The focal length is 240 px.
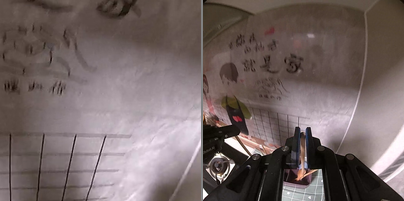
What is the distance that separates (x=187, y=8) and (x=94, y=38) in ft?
0.417

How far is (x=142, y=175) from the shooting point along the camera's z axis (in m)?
0.371

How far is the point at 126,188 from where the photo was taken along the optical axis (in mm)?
373

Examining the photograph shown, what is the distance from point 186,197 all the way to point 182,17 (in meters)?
0.314

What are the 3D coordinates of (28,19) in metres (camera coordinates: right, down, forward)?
(-0.067, -0.084, 0.220)

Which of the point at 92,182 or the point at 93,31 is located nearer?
the point at 93,31

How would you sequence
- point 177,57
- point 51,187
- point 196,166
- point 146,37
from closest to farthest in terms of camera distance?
1. point 146,37
2. point 177,57
3. point 51,187
4. point 196,166

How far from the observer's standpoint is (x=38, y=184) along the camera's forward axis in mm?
309

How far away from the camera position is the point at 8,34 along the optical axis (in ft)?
0.718

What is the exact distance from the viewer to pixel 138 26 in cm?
26.2

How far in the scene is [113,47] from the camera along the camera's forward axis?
0.862 feet

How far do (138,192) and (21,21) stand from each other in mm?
326

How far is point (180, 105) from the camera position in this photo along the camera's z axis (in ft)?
1.085

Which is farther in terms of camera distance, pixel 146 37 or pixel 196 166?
pixel 196 166

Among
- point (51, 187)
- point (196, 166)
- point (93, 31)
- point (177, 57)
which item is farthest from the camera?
point (196, 166)

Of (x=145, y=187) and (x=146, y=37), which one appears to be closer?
(x=146, y=37)

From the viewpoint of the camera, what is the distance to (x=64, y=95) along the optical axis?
0.878 feet

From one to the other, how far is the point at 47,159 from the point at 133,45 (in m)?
0.179

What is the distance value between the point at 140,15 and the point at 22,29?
0.420 ft

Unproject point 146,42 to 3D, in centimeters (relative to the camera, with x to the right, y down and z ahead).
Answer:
(5.5, -7.0, 27.3)

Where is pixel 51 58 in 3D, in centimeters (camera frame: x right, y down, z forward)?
(-5.0, -4.5, 24.6)

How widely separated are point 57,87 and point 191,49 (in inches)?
7.12

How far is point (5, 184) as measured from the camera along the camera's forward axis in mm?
291
